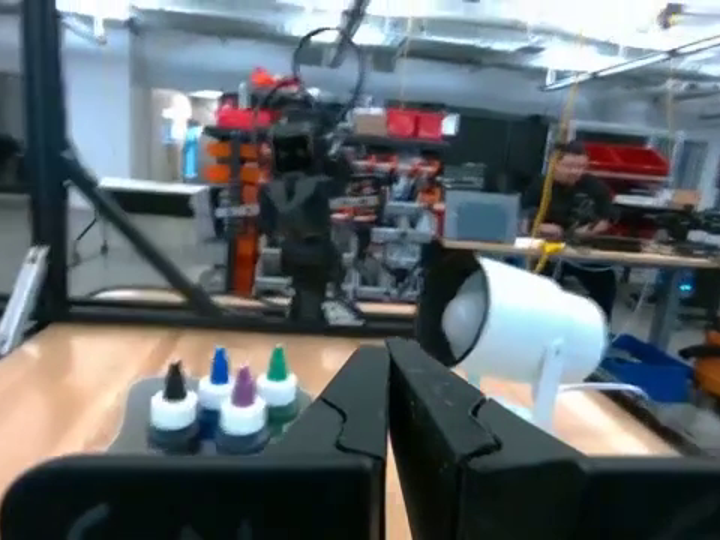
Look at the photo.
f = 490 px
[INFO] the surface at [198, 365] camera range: 23 inches
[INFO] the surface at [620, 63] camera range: 185 inches
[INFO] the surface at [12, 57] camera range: 162 inches
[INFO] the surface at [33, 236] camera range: 25 inches
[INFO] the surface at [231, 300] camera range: 31 inches
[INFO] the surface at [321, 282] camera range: 28 inches
